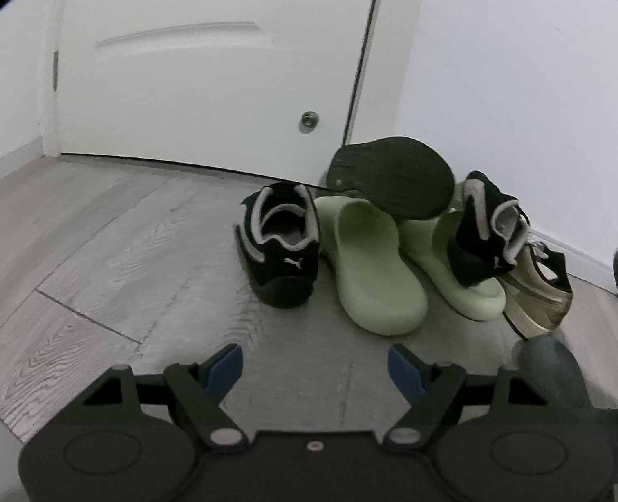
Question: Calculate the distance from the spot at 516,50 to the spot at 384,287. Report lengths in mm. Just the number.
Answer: 462

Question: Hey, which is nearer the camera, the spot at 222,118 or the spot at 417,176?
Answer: spot at 417,176

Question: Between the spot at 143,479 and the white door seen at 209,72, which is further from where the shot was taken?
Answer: white door seen at 209,72

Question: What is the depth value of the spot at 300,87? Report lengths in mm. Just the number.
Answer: 456

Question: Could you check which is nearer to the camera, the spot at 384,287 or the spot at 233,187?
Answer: spot at 384,287

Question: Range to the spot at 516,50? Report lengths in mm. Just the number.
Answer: 336

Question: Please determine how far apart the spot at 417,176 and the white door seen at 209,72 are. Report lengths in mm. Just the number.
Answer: 413

